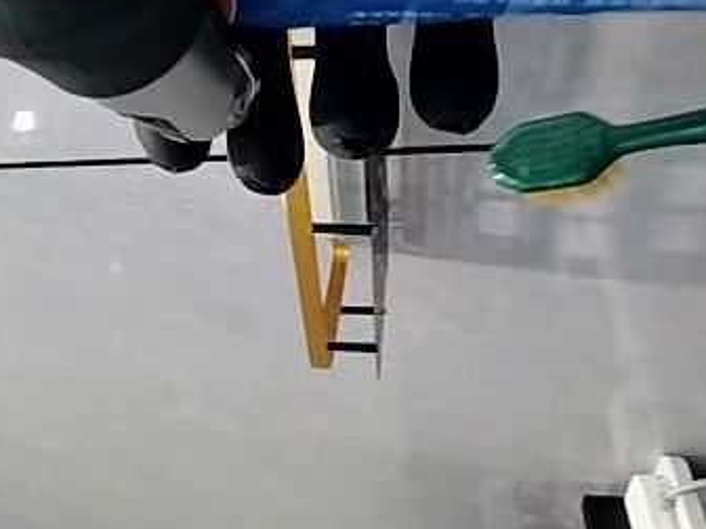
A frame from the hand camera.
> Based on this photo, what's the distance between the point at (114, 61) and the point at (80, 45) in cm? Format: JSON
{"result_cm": 0.5}
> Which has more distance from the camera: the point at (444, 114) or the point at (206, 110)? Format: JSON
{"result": "point at (444, 114)"}
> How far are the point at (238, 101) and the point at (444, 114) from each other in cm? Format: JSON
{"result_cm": 5.9}
